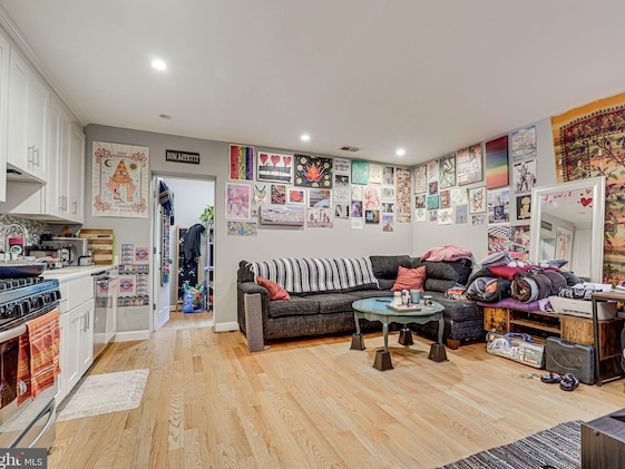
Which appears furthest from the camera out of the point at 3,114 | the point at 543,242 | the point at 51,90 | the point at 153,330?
the point at 153,330

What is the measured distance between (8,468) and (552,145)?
15.9 feet

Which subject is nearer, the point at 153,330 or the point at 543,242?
the point at 543,242

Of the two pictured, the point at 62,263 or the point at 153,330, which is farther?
the point at 153,330

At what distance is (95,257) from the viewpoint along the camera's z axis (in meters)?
4.02

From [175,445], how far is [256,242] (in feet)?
9.83

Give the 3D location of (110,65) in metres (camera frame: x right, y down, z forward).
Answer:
(-1.57, -1.32, 2.71)

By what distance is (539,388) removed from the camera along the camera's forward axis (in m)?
2.55

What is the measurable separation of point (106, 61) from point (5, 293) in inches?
77.5

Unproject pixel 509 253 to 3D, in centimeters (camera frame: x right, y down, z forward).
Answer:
(240, 23, 401)

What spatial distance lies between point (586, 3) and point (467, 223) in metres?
3.02

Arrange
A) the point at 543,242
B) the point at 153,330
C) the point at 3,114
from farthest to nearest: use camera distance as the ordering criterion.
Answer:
the point at 153,330 > the point at 543,242 > the point at 3,114

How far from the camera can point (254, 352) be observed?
140 inches

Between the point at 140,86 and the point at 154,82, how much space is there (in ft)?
0.52

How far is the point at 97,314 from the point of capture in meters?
3.19

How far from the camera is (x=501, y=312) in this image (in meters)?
3.44

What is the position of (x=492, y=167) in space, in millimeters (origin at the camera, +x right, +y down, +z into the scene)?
(2315, -854, 4236)

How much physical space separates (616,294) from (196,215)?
19.8 feet

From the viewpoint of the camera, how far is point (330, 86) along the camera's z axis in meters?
2.98

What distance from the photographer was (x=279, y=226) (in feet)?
15.9

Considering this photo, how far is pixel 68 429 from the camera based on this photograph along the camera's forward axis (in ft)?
6.97

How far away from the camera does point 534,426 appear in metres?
2.01

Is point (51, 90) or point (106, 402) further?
point (51, 90)
